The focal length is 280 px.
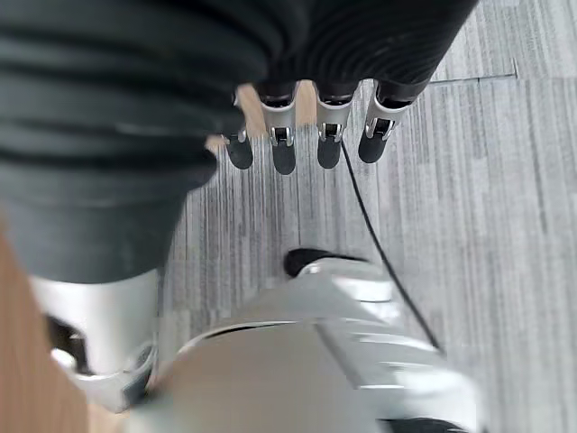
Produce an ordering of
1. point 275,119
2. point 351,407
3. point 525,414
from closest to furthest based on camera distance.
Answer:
point 351,407 < point 275,119 < point 525,414

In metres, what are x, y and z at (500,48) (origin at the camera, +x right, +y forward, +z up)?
(0.503, 0.627, 0.407)

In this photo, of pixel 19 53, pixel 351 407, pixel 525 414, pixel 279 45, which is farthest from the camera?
pixel 525 414

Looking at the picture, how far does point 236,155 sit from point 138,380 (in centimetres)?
13.1

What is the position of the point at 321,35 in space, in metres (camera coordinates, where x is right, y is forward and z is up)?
(0.010, 0.064, 0.044)

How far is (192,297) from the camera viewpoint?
655 millimetres

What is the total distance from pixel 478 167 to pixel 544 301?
11.60 inches

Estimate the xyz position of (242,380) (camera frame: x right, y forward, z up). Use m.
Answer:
(-0.012, 0.104, -0.055)

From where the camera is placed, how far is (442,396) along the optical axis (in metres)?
0.149

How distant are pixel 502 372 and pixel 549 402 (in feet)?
0.332

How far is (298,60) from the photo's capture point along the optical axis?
7.3cm

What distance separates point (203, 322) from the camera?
64.4 centimetres

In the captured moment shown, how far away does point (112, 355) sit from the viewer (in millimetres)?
66

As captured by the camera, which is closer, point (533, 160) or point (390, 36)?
point (390, 36)

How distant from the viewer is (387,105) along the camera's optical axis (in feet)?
0.428

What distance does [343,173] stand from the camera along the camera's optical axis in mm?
637

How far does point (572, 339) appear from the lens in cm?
53.6

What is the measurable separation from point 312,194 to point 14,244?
613 millimetres

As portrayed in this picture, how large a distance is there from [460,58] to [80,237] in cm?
83.5

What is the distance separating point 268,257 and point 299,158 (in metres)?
0.241

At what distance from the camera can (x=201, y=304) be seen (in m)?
0.650

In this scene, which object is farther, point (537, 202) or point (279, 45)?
point (537, 202)

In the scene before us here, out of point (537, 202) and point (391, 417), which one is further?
point (537, 202)
